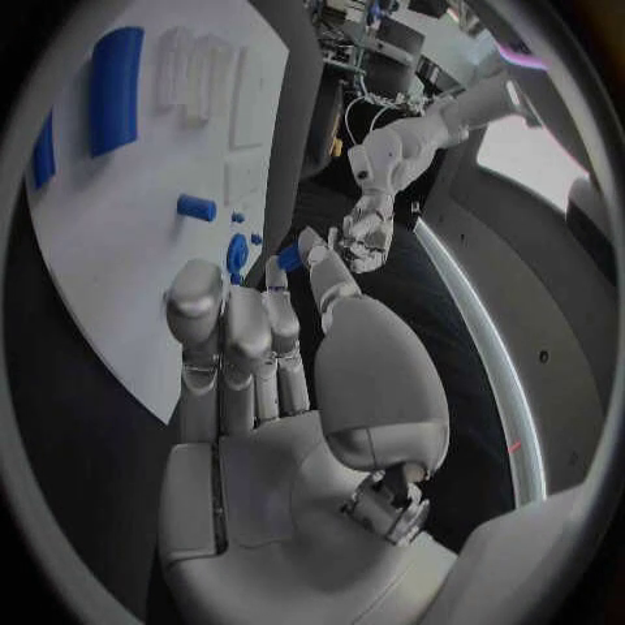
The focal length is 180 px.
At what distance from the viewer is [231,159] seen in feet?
0.612

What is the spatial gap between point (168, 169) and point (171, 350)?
162 millimetres

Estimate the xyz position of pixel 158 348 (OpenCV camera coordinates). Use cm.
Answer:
(-16.6, 3.2, 15.0)

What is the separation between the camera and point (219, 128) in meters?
0.142

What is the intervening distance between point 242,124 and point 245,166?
0.054 m

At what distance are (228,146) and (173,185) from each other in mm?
101

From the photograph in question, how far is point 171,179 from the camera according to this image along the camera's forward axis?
10.5 centimetres

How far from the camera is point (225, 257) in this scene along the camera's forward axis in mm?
267

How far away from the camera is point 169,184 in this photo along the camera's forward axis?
0.105 meters

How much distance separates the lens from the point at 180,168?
0.111 meters

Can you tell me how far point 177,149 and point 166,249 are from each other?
7.3 centimetres

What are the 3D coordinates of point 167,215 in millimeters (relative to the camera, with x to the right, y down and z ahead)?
(-123, -68, 115)

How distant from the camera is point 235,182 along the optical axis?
8.43 inches

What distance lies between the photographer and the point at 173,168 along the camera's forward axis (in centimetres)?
10.3

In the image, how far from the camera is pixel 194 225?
0.161 metres

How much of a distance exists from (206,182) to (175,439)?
1.005 ft

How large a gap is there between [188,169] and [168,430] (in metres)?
0.277

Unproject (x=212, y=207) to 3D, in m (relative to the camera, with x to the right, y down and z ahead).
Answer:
(-0.083, -0.072, 0.129)
